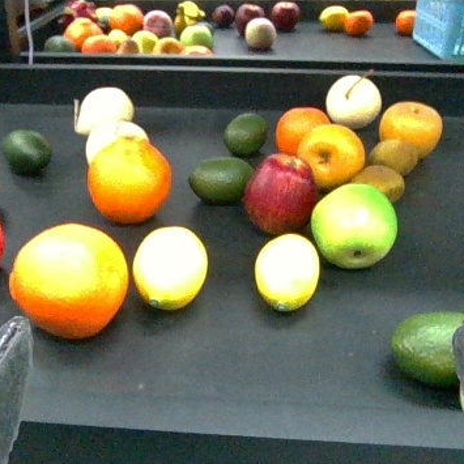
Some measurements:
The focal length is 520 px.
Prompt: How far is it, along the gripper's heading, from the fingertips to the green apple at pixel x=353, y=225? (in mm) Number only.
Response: 373

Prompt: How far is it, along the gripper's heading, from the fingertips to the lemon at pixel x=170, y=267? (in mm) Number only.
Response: 312

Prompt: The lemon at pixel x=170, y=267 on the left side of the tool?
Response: Yep.

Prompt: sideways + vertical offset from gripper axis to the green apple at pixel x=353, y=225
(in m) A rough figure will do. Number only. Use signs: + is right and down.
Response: [0.15, 0.19]

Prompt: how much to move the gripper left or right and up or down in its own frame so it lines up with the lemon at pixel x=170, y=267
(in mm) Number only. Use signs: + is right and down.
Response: [-31, 202]

